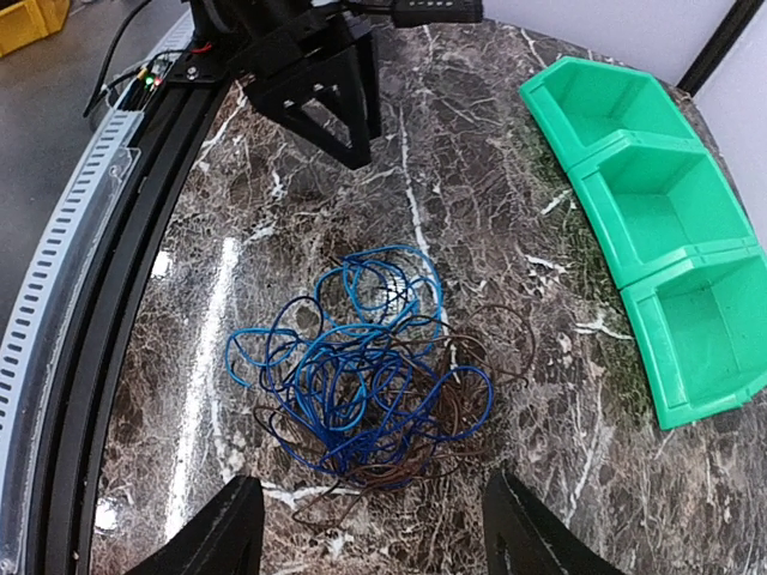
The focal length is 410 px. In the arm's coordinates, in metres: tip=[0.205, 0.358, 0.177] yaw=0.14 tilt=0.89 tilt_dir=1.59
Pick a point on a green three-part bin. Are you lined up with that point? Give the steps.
Green three-part bin: pixel (669, 222)
Going straight down, the gripper lands at: (338, 479)
Offset right in the image ≈ 0.354 m
Offset up in the image ≈ 0.229 m
Image right, in the arm's axes = (cos(yaw), sin(yaw)) = (cos(0.14), sin(0.14)) = (0.990, 0.140)
Image up, in the arm's axes = (-sin(yaw), cos(yaw)) = (-0.140, 0.990)
Move = offset right · image right + offset up · image up = 0.354 · (0.990, 0.140) + 0.229 · (-0.140, 0.990) = (0.318, 0.276) m
New position = tip + move = (0.205, 0.358) + (0.318, 0.276) = (0.523, 0.634) m
Distance to move = √(0.318² + 0.276²) = 0.421 m
Lined up (within 0.02 m)? 0.421 ≥ 0.02, so no
